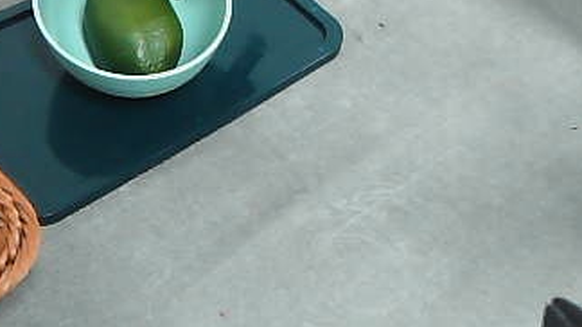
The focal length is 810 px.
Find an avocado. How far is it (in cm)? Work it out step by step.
Pixel: (133, 22)
Edge pixels: (83, 24), (180, 24)
Size in pixels = 180 - 83 = 97 px
Real size ≈ 6.0 cm
Depth = focal length × real size / size in pixels = 810 × 6.0 / 97 = 50.1 cm
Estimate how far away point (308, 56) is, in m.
0.56
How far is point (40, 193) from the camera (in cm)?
46.8
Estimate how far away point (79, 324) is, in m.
0.43
